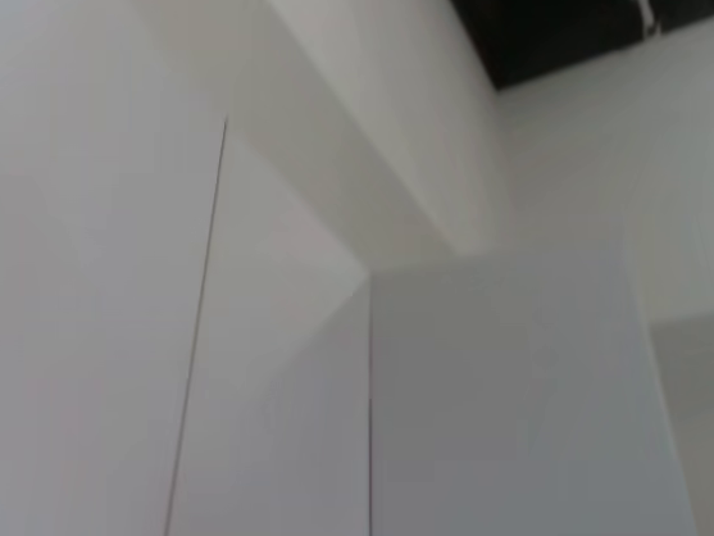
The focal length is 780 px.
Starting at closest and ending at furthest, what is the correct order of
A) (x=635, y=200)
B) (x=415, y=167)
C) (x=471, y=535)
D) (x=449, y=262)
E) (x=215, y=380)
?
(x=215, y=380), (x=471, y=535), (x=449, y=262), (x=415, y=167), (x=635, y=200)

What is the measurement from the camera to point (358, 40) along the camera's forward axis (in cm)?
162.1

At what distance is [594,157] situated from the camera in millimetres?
2392

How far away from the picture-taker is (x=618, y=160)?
2344mm

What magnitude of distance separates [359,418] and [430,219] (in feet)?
2.39

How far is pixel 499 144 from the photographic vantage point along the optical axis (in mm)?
2513

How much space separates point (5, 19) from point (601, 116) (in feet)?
6.94

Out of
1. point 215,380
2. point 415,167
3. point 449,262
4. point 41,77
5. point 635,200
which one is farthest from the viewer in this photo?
point 635,200

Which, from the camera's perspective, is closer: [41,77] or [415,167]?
[41,77]

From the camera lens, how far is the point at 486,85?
258.1 cm

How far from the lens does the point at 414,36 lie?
198.7cm

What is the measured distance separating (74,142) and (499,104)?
215.5cm

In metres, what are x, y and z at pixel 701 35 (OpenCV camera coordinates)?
(1.069, -0.723, 2.476)

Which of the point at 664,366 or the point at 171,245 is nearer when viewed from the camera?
the point at 171,245

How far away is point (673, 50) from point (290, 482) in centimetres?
213.7

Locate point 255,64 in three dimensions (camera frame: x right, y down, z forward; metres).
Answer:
(-0.157, -0.315, 1.215)

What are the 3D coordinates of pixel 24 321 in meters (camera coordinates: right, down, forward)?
(-0.251, 0.040, 0.590)

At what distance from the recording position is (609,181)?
2.32 m

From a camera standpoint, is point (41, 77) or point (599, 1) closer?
point (41, 77)

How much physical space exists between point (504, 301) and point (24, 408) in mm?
751

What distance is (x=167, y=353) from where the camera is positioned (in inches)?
29.05

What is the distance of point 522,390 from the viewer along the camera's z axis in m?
1.08

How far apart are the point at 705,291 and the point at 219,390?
1571 millimetres
